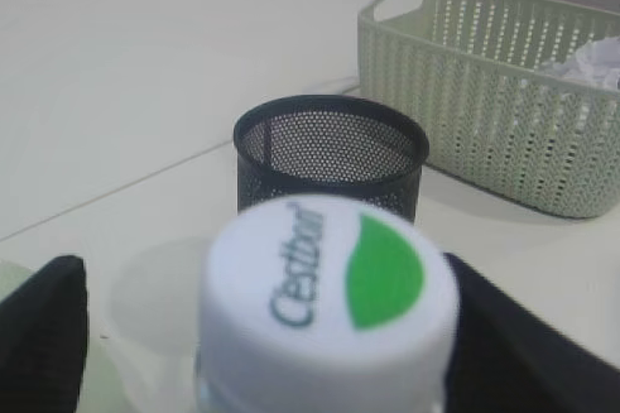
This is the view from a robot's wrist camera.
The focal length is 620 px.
> Looking at the image, how far left or right of the fingertips is the white cap near [327, 305]? Roughly is fine. Tell me briefly.
9 mm right, approximately.
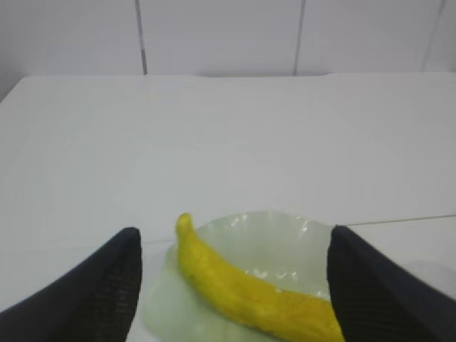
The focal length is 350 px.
> Looking at the image, how far left or right of the fingertips is the plate near [278, 246]? Roughly is fine. Tell me briefly.
49 mm right, approximately.
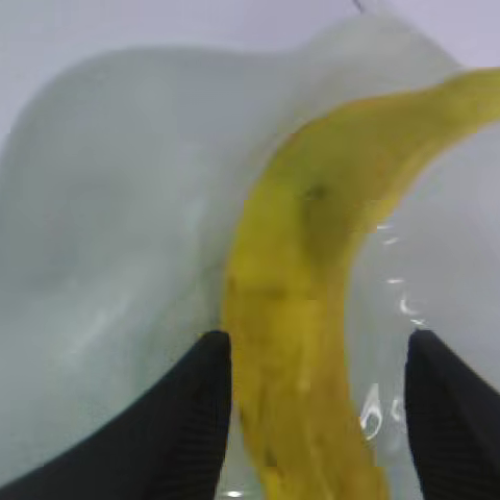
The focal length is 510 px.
> Looking at the image, how far left or right of the fingertips is the plate near [114, 208]? Roughly is fine. Tell me briefly.
65 mm left, approximately.
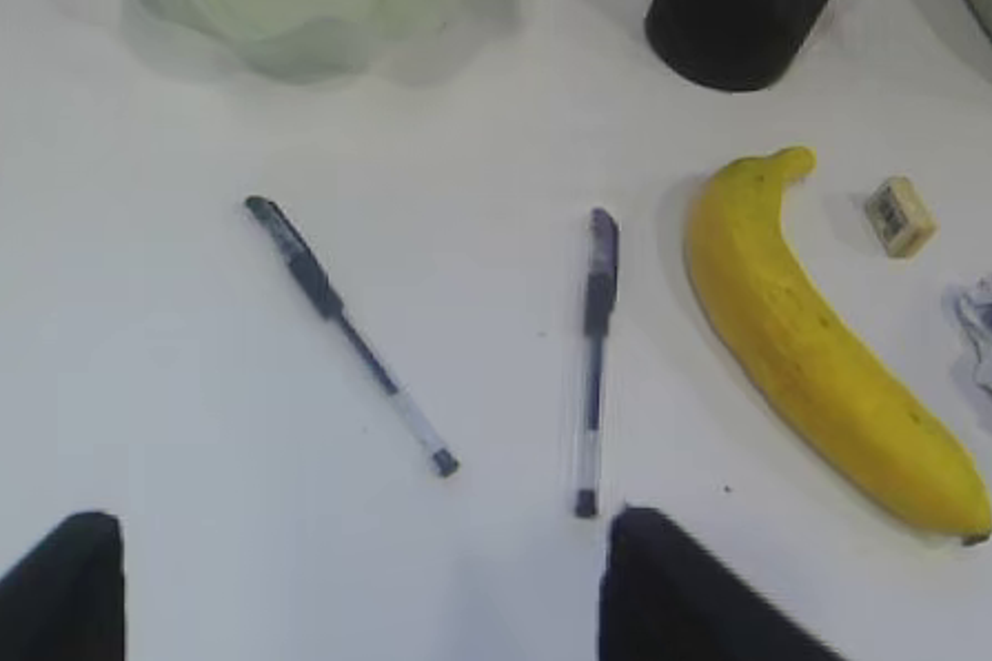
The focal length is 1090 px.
> Looking at the image, how far left or right of the fingertips is the pens near [591, 356]? Roughly is fine. Tell me briefly.
101 mm right, approximately.
